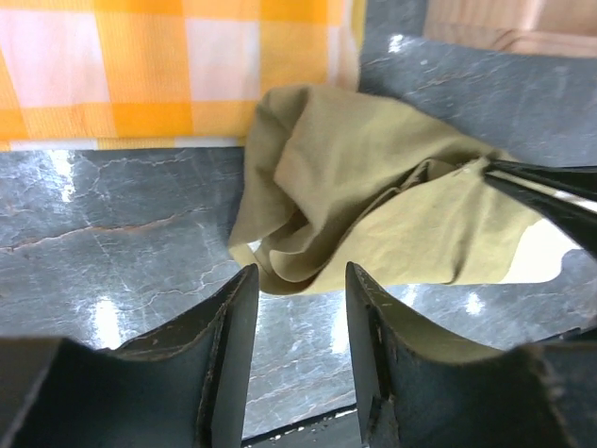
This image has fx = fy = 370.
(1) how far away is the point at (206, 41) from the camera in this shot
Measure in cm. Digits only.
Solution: 12.4
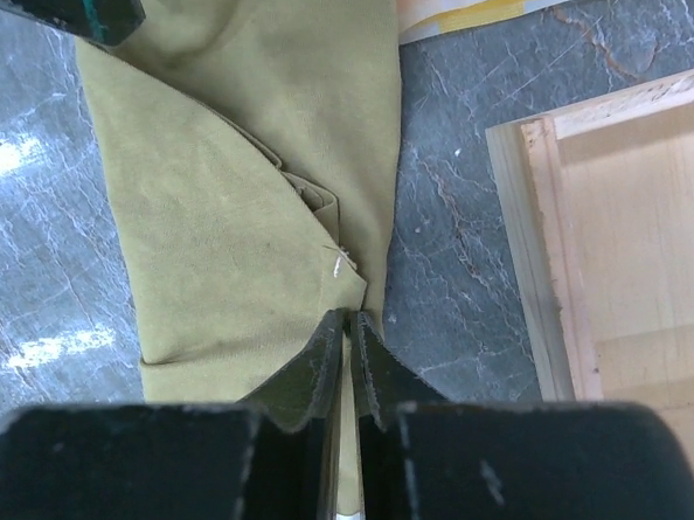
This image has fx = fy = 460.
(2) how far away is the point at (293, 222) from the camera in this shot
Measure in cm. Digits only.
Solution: 14.7
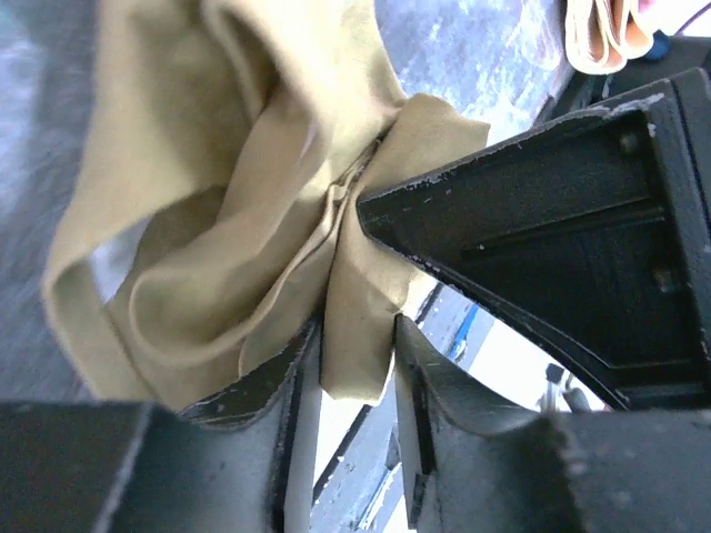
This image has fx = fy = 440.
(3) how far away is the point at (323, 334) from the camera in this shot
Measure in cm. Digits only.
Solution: 13.9
